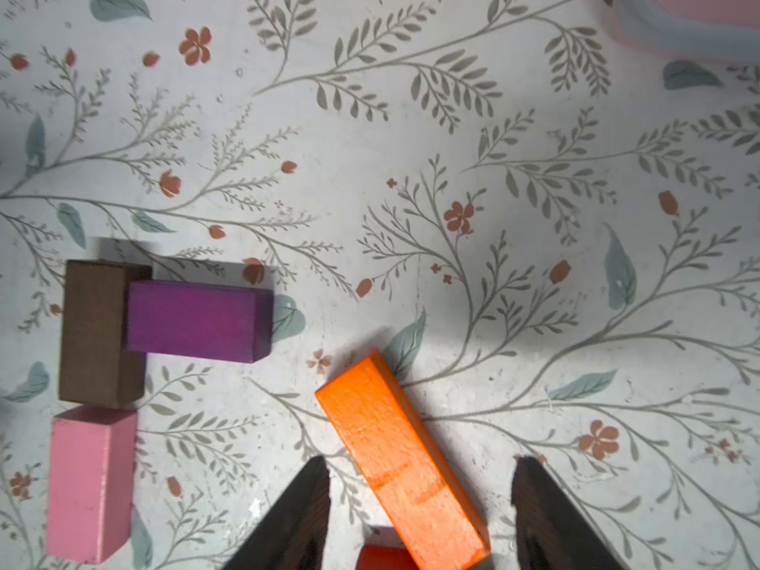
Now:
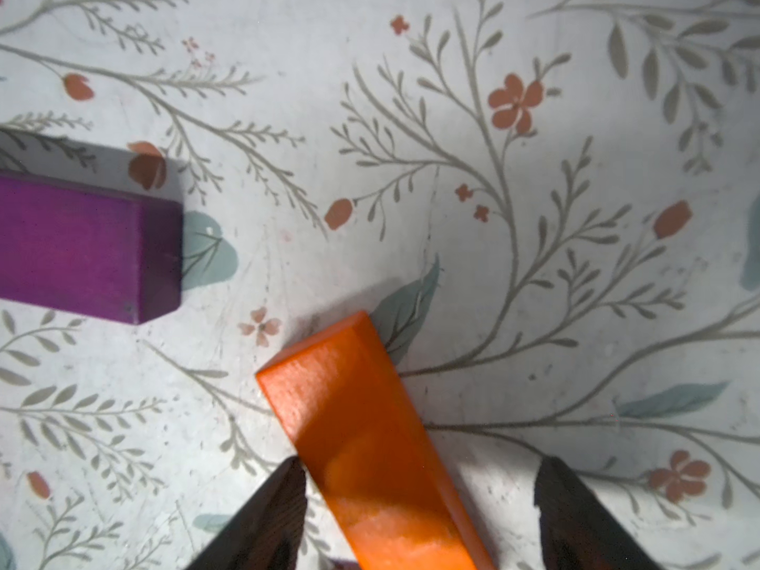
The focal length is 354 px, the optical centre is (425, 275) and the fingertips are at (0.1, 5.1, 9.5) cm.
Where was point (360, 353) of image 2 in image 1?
[376, 376]
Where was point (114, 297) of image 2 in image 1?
[239, 347]
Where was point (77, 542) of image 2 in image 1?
[196, 529]
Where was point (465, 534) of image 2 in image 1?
[459, 497]
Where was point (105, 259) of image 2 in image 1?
[236, 326]
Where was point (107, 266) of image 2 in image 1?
[237, 329]
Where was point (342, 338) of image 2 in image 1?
[365, 366]
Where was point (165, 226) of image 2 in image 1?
[264, 304]
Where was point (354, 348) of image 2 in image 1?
[372, 372]
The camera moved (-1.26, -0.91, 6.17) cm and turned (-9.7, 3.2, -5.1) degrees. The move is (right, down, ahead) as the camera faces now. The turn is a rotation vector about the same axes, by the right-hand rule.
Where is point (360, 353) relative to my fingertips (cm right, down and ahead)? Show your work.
Match in image 1: (376, 376)
Lens distortion: small, but non-square pixels can throw off triangulation
Depth by eye ≈ 8.5 cm
Right of the camera = (x - centre x) · depth / focal length = (360 - 425) · 8.5 / 354 = -1.6 cm
Down from the camera = (y - centre y) · depth / focal length = (353 - 275) · 8.5 / 354 = 1.9 cm
From the fingertips = (right, down, depth) - fingertips = (-1.6, 1.9, 8.5) - (0.1, 5.1, 9.5) = (-1.7, -3.2, -1.0) cm
Would the fingertips close on that exact spot? no
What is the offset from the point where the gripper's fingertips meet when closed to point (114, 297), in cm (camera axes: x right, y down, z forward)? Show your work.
Match in image 1: (239, 347)
Lens distortion: small
With the camera's turn undone = (239, 347) rotated by (9.7, -3.2, 5.1) degrees = (213, 270)
Disparity in x = 213 - 114 = 99 px
Pixels from centre = 213 - 425 = -212 px
Depth = (focal length · move right - pixels from centre · move ahead) / disparity = (354 · (-1.26) - (-212) · 6.17) / 99 = (-446.04 - (-1308.04)) / 99 = 862 / 99 = 8.7 cm
Right of the camera = (x - centre x) · depth / focal length = (114 - 425) · 8.7 / 354 = -7.6 cm
Down from the camera = (y - centre y) · depth / focal length = (297 - 275) · 8.7 / 354 = 0.5 cm
From the fingertips = (right, down, depth) - fingertips = (-7.6, 0.5, 8.7) - (0.1, 5.1, 9.5) = (-7.7, -4.6, -0.8) cm
Would the fingertips close on that exact spot? no
